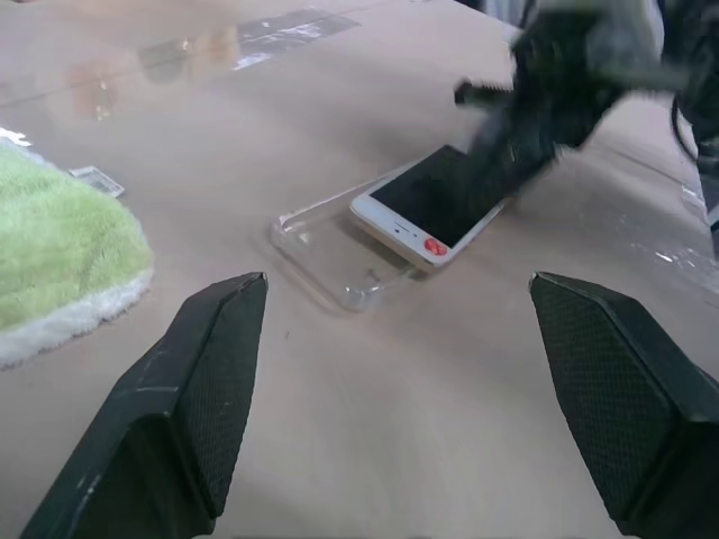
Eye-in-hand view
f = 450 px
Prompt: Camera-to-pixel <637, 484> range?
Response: Roughly 65 millimetres

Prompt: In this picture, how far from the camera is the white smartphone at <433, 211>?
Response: Roughly 220 millimetres

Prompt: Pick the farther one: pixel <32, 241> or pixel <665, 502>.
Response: Pixel <32, 241>

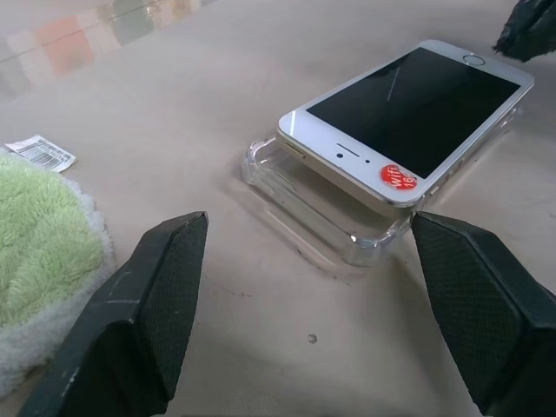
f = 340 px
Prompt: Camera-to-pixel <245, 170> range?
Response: Roughly 126 millimetres

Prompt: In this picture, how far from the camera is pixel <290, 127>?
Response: Roughly 117 millimetres

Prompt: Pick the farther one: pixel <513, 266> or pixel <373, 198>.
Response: Pixel <373, 198>

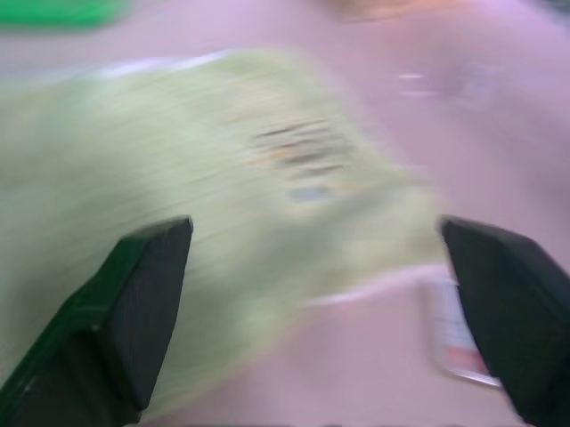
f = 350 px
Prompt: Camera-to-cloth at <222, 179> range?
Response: Roughly 160 millimetres

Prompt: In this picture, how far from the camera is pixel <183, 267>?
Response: Roughly 97 millimetres

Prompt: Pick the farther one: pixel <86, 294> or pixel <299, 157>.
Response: Pixel <299, 157>

